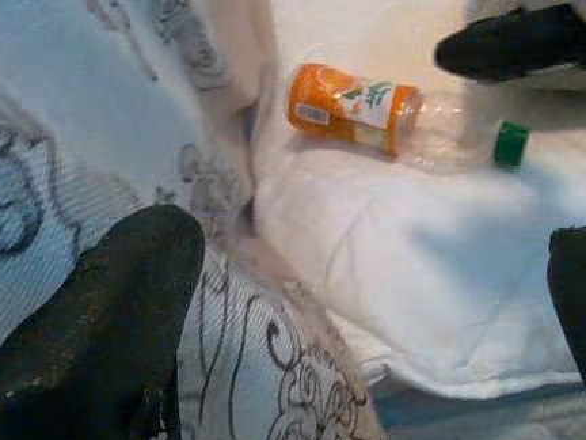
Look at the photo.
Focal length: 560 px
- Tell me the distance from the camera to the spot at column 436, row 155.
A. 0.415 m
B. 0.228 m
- A.
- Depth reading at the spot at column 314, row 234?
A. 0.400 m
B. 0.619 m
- A.
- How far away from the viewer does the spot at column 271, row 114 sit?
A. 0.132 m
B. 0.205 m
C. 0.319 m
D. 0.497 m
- D.
